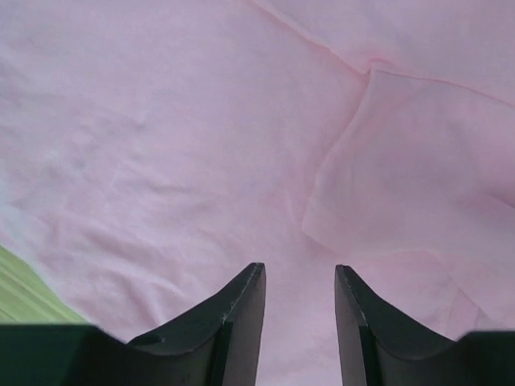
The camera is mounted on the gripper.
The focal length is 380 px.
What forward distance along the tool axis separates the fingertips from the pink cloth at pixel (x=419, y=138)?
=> 10.4 cm
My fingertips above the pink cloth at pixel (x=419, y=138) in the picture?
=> no
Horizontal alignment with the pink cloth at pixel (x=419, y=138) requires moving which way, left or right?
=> right
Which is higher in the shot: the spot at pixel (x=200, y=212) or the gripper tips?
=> the spot at pixel (x=200, y=212)
